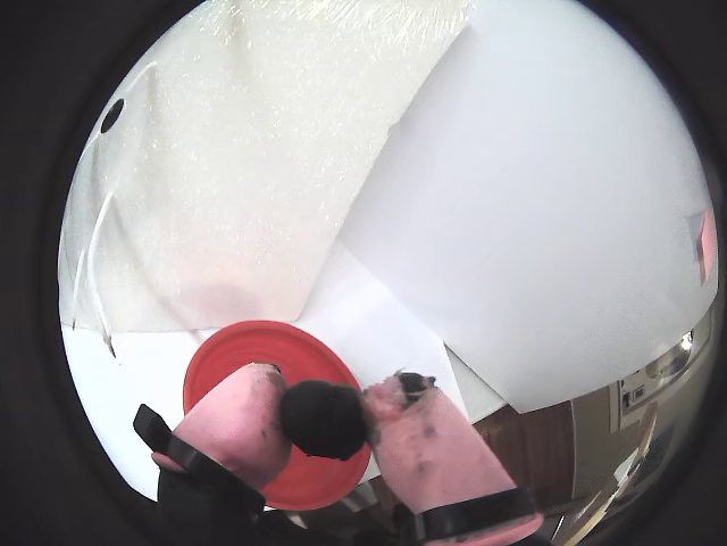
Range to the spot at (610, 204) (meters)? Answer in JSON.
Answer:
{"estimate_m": 0.138}
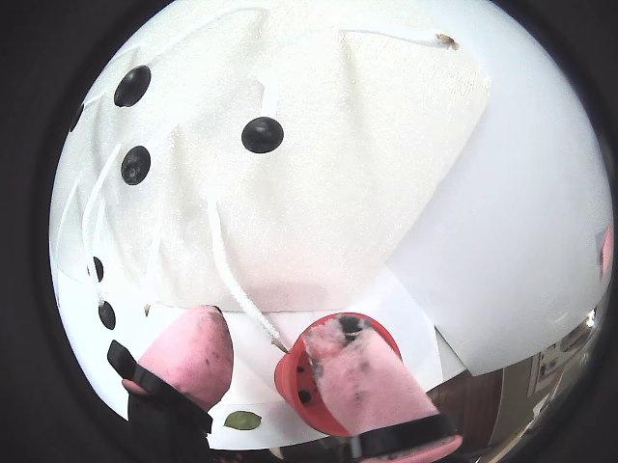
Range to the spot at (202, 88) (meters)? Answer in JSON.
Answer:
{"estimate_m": 0.147}
